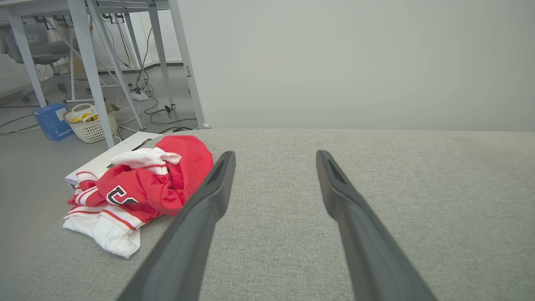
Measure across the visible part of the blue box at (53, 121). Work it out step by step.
Physical size ~ 21.5 cm
Edge pixels: (48, 105), (60, 139)
Apparent size = sqrt((60 - 48)**2 + (139 - 105)**2) = 36 px
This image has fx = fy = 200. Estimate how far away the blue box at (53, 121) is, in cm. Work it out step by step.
Depth = focal length * physical size / apparent size = 200 * 21.5 / 36 = 119.4 cm
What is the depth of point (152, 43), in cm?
250.7
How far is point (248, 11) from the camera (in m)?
0.545
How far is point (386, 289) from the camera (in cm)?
4.8
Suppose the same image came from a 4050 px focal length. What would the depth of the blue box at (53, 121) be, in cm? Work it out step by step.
Depth = focal length * physical size / apparent size = 4050 * 21.5 / 36 = 2418.8 cm
